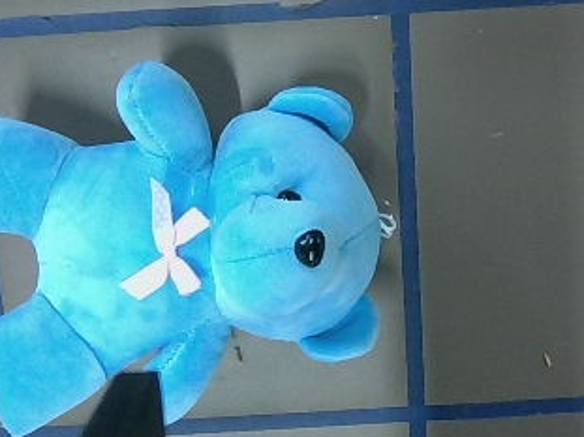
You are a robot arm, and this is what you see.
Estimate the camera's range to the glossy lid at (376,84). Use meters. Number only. not in view
how far away is the teddy bear at (179,254) from the camera in this shot
Use meters. Number only. 0.426
I want to know how far the point at (461,83) is from the camera. Use meters. Number only. 0.461
